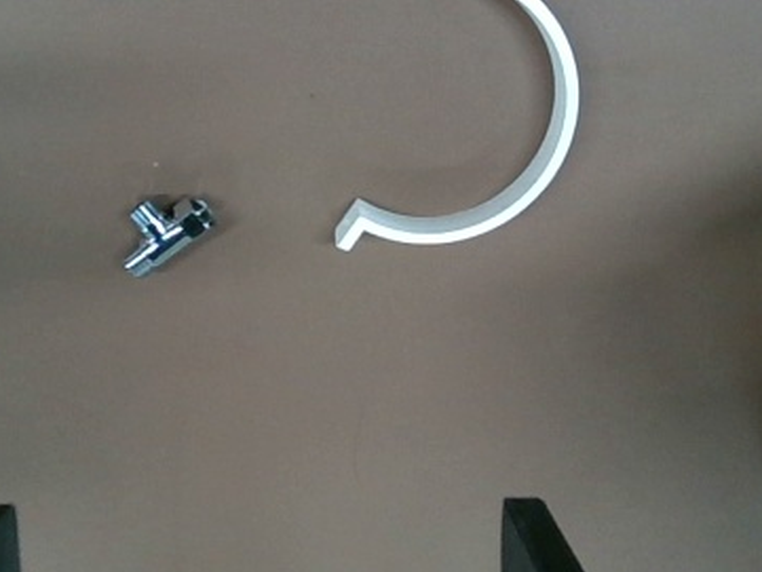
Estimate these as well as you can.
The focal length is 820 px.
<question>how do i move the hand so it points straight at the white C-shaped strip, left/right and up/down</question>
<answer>right 3.6 inches, then up 1.0 inches</answer>
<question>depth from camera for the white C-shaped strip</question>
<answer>18.8 inches</answer>
